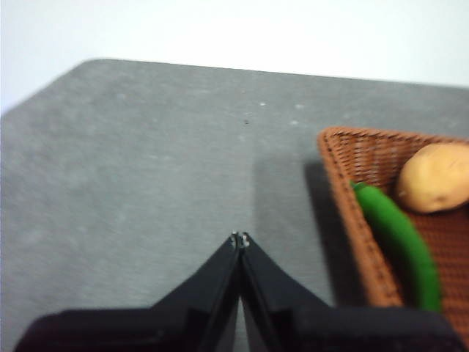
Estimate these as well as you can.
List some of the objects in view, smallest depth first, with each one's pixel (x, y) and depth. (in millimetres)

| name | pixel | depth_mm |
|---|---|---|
| green cucumber | [395, 232] | 267 |
| yellow potato | [436, 178] | 303 |
| brown wicker basket | [375, 157] | 369 |

